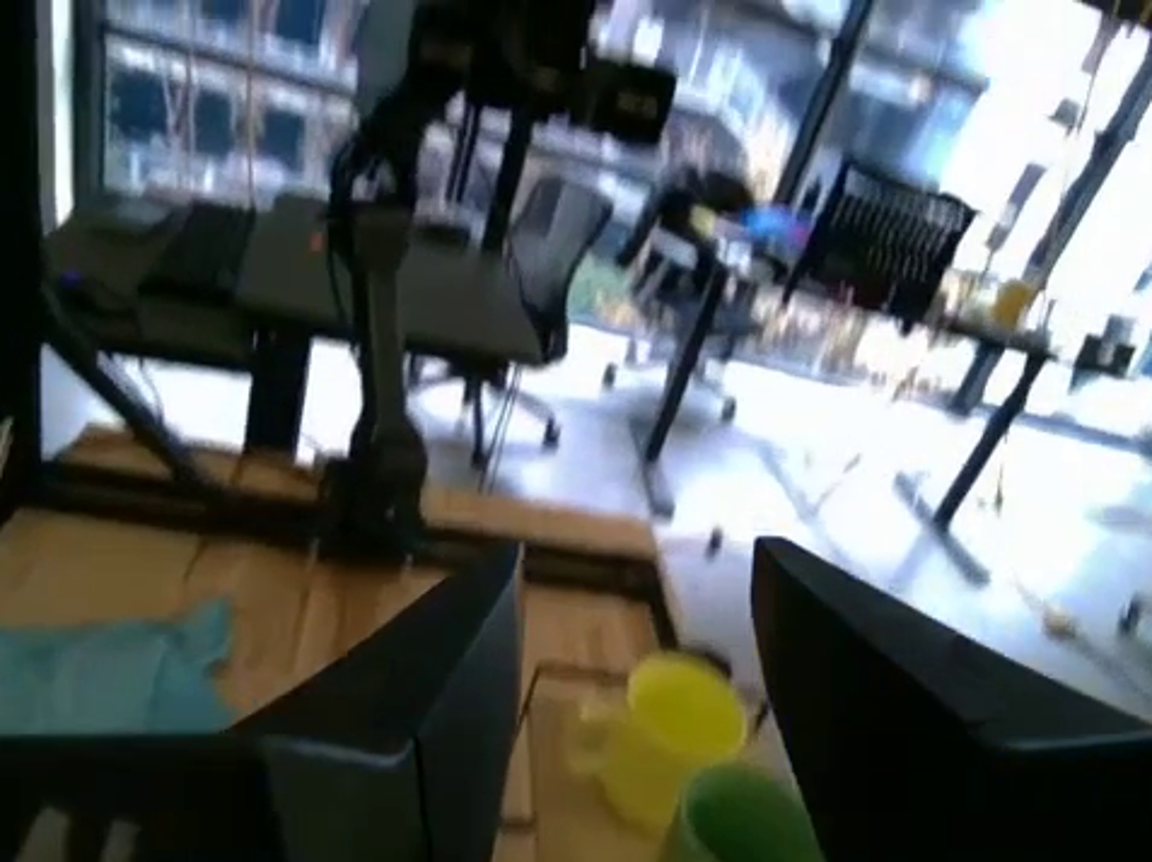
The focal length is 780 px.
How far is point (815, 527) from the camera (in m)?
3.30
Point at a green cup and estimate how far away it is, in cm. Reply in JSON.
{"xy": [740, 829], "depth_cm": 47.4}
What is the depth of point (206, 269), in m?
1.31
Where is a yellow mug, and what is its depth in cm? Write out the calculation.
Location: (648, 740)
Edge pixels: (603, 789), (717, 671)
Apparent size = √((717 − 603)² + (789 − 671)²) = 164 px
Actual size ≈ 11.7 cm
Depth = focal length × actual size / apparent size = 780 × 11.7 / 164 = 55.6 cm
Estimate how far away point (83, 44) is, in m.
3.49
